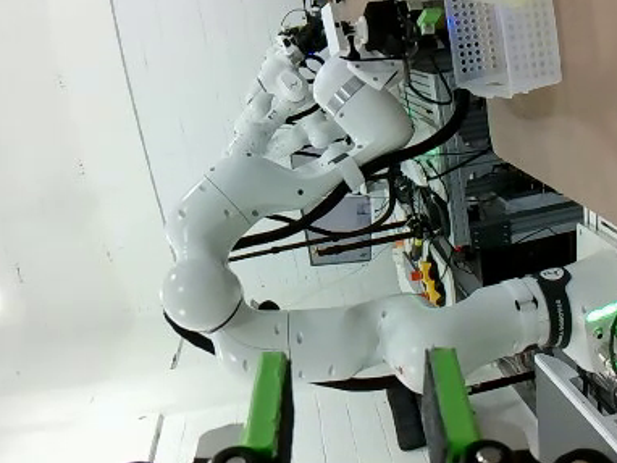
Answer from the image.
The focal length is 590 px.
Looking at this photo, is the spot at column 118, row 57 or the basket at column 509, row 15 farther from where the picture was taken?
the spot at column 118, row 57
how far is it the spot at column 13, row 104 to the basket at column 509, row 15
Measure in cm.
roughly 422 centimeters
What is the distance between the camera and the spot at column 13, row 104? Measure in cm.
roughly 396 centimeters
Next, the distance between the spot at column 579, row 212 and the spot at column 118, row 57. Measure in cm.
roughly 335 centimeters
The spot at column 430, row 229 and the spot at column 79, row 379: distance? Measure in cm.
roughly 309 centimeters
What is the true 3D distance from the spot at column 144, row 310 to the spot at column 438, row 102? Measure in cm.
roughly 344 centimeters
